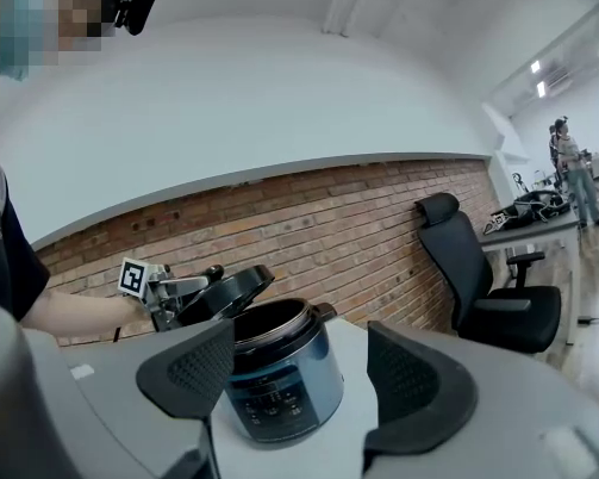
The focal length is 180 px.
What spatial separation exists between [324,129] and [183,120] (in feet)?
2.043

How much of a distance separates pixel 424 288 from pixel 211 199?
1195 millimetres

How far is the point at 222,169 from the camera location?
601mm

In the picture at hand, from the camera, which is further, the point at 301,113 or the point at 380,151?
the point at 380,151

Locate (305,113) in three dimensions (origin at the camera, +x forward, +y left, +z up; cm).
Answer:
(74.2, -3.0, 59.2)

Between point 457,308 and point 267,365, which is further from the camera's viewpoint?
point 457,308

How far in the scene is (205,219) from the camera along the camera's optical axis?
68.3 cm

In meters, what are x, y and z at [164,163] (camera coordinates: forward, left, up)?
(0.548, 0.505, 0.283)

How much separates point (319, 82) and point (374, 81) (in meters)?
0.491

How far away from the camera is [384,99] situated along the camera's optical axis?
0.935 metres

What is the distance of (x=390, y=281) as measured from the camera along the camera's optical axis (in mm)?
845

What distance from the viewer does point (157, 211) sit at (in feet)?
2.082

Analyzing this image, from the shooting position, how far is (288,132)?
27.55 inches

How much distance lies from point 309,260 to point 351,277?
0.717 ft

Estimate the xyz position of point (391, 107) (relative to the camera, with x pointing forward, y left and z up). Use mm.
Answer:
(932, -597, 847)

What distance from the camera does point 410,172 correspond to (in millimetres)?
1032

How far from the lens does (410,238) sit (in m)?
0.926

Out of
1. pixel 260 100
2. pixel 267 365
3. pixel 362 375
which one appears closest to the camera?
pixel 267 365

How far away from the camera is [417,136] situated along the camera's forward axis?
3.091 feet

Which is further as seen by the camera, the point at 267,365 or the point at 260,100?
the point at 260,100

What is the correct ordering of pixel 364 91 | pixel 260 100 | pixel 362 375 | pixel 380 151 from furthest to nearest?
pixel 364 91 → pixel 380 151 → pixel 260 100 → pixel 362 375

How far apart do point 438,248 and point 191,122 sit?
1.308 m

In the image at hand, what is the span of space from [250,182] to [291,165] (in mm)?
199
